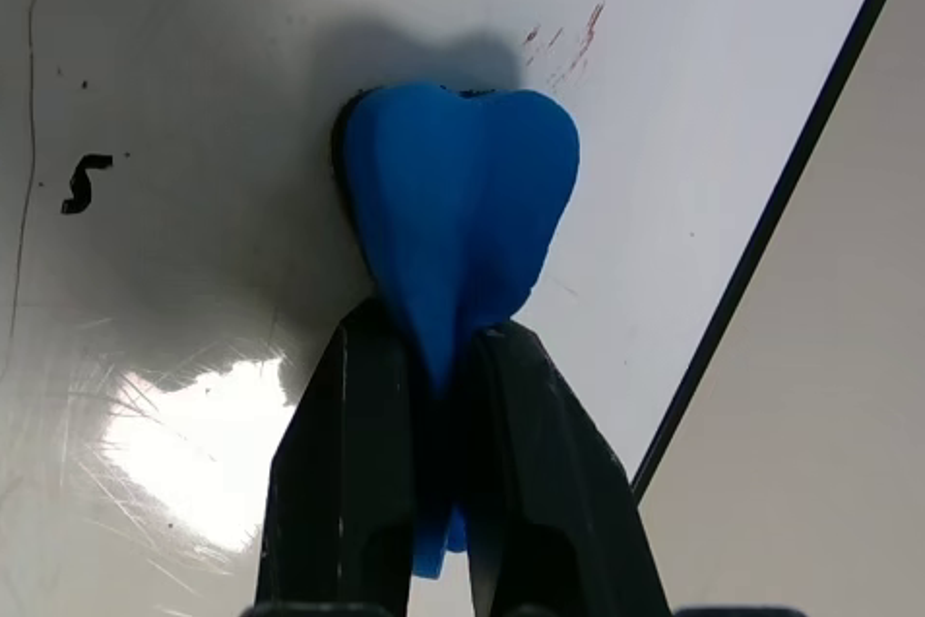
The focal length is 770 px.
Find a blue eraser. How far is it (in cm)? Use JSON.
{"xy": [458, 208], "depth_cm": 10.8}
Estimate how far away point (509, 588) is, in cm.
8.3
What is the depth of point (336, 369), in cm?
9.9
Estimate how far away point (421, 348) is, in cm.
10.7
